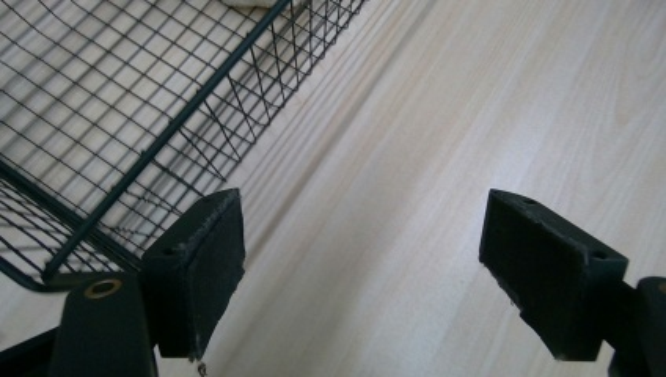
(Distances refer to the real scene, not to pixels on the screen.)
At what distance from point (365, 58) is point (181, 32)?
112 mm

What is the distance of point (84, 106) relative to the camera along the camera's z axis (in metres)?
0.19

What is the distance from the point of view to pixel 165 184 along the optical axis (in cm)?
18.1

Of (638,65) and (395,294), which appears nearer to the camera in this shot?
(395,294)

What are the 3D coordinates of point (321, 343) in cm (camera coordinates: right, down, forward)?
(-0.6, 7.7, 16.9)

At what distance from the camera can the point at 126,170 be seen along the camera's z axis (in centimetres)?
18.1

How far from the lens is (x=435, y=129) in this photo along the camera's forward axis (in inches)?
7.90

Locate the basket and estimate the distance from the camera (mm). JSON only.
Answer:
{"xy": [156, 118], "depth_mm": 189}

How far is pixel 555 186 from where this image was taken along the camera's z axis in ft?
0.65

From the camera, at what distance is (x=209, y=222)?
0.253 ft

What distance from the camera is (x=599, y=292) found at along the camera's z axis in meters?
0.07

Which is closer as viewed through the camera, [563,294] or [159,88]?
[563,294]

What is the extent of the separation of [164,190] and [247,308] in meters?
0.08

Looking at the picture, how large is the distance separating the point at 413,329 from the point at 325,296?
1.90 inches

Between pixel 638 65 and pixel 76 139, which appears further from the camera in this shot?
pixel 638 65

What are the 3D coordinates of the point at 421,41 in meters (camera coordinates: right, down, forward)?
(0.056, -0.093, 0.214)

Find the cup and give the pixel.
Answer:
(247,3)

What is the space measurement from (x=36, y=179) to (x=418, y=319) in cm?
21.2

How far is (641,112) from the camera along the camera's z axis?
0.21 meters
